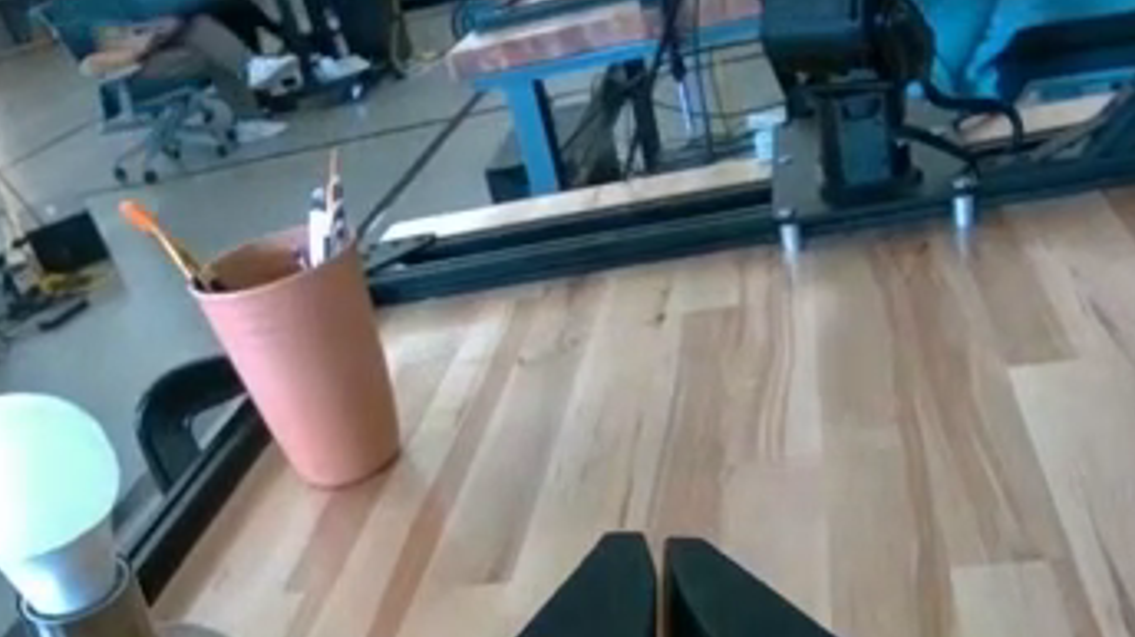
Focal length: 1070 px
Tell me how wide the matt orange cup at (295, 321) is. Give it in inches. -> 2.8
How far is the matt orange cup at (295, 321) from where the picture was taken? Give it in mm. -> 513
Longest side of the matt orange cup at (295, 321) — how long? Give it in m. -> 0.135
